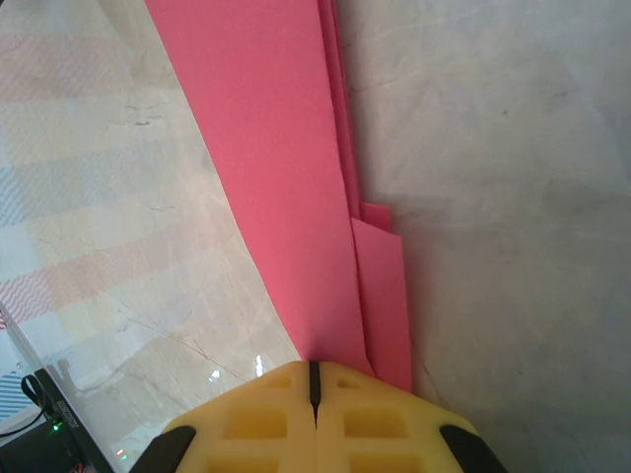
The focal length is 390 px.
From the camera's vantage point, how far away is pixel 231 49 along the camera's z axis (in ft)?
0.249

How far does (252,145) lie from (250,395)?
0.050 meters

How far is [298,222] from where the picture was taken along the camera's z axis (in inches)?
3.14

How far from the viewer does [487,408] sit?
66mm

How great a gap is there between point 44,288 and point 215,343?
246 mm

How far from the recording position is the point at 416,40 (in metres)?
0.055

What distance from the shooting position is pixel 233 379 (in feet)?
0.423

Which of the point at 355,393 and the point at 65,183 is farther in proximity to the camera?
the point at 65,183

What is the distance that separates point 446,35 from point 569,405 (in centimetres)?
5.6

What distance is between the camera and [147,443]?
0.789 ft

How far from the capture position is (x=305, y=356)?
0.093 m

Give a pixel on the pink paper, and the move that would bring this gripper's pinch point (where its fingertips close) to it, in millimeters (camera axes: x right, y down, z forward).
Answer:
(287,177), offset (-6, -47, -15)

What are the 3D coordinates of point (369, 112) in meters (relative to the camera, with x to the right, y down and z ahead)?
(0.010, -0.021, 0.063)

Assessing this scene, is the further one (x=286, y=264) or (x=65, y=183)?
(x=65, y=183)

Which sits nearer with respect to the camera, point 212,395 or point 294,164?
point 294,164

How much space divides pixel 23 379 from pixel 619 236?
2.198 feet

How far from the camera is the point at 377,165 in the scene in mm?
66

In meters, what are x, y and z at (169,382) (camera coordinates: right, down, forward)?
(-0.064, 0.065, 0.174)
